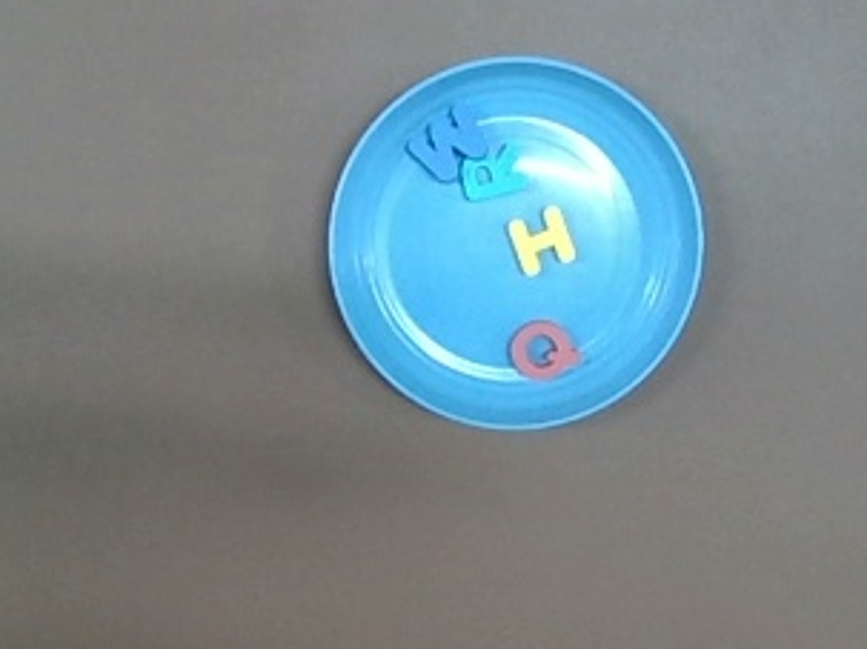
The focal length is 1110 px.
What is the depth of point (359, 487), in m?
0.633
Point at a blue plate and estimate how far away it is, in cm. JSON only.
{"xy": [516, 224], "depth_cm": 60.3}
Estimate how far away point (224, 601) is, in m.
0.646
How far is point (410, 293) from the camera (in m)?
0.610
